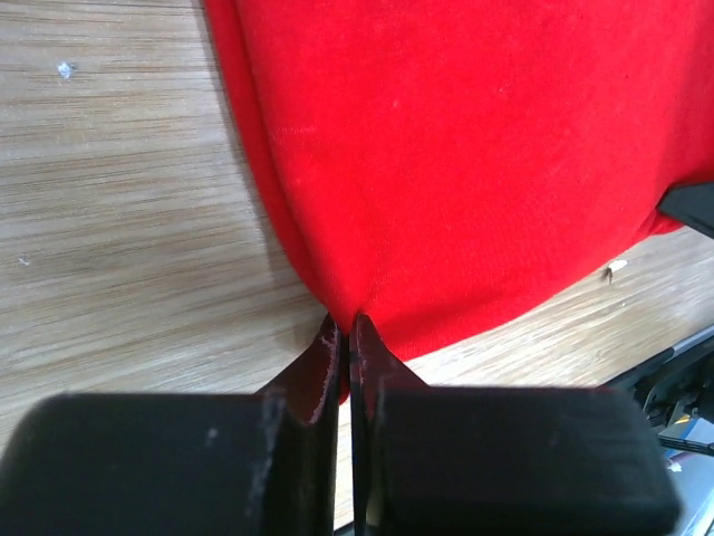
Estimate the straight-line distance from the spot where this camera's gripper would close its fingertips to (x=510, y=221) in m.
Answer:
0.07

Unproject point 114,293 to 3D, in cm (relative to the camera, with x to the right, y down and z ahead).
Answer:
(-6.3, 0.6, 11.2)

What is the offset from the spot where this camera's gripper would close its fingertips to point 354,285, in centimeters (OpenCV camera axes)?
(0.2, -1.3, -0.8)

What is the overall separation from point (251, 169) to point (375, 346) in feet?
0.19

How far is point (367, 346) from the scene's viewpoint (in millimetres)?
111

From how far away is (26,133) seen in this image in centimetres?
9.1

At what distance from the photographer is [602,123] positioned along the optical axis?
0.17m

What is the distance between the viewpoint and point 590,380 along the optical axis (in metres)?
0.28

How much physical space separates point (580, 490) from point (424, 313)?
0.14 m

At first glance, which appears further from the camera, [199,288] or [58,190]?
[199,288]

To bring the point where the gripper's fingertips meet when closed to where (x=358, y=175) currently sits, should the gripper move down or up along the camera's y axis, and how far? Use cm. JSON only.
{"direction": "up", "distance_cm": 4.6}

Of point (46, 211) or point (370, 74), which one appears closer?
point (46, 211)

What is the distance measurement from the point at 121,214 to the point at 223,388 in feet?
0.21

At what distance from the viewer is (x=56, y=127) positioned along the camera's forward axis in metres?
0.09

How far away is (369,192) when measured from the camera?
13.5 cm

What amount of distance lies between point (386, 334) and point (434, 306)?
22 mm

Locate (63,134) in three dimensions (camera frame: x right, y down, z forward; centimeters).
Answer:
(-6.4, -3.0, 9.4)

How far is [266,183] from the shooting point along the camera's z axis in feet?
0.39

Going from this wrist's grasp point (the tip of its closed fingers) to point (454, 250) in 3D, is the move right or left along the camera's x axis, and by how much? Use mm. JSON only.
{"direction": "right", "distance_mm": 39}

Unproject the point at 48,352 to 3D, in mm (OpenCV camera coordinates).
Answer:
(-78, 21, 109)

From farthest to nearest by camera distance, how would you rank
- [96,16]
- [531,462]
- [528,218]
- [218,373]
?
[528,218] → [218,373] → [96,16] → [531,462]

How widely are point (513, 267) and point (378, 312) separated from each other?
0.211 feet

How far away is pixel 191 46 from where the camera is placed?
0.10 metres

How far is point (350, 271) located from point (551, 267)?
102 millimetres

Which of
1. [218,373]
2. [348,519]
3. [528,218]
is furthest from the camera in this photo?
[348,519]

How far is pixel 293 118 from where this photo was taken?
0.373ft

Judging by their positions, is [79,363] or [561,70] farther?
[561,70]
